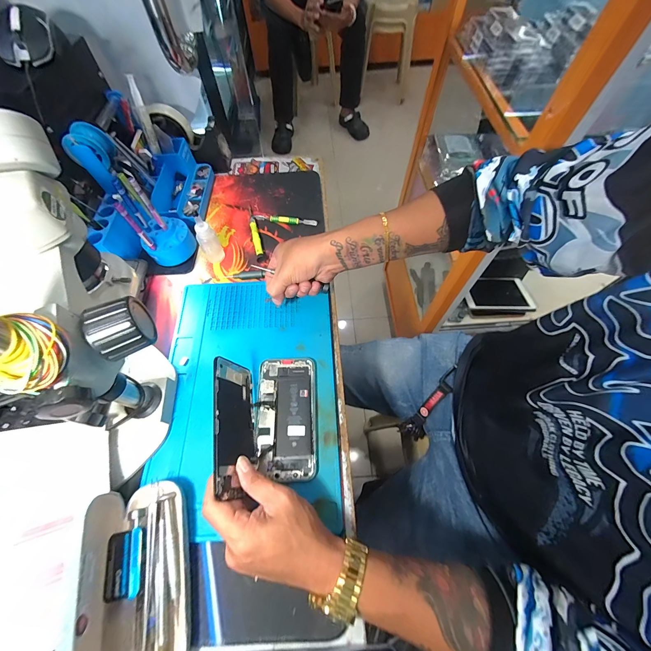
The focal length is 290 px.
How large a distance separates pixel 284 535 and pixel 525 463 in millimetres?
278

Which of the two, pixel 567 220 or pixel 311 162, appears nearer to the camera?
pixel 567 220

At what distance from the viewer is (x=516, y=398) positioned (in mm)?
357

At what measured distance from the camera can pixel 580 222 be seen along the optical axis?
0.813 ft

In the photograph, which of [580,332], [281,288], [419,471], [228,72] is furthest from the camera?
[228,72]

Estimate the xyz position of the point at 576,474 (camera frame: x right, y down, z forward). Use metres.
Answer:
(0.232, 0.138, 0.268)

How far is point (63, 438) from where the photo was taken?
0.992 feet

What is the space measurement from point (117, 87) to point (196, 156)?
19.9 centimetres

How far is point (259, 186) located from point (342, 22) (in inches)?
48.13

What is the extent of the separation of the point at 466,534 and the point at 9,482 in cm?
56.9

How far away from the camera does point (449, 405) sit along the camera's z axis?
0.505 metres

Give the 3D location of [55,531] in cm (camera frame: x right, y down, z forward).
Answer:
(-25.6, 19.6, 27.6)

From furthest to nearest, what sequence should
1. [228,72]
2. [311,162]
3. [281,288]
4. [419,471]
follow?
[228,72], [311,162], [419,471], [281,288]

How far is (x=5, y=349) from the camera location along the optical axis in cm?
20.6

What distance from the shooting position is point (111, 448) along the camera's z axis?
0.334 m

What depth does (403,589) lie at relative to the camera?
26.3cm

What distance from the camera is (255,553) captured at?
248mm

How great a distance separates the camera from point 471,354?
52.0 cm

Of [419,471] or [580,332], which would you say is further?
[419,471]

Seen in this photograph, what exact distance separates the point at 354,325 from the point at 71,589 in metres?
1.114

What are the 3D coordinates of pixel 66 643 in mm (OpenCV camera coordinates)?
(-200, 245, 224)

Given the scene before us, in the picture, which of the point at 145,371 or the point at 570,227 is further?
the point at 145,371

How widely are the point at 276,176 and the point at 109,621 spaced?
674mm
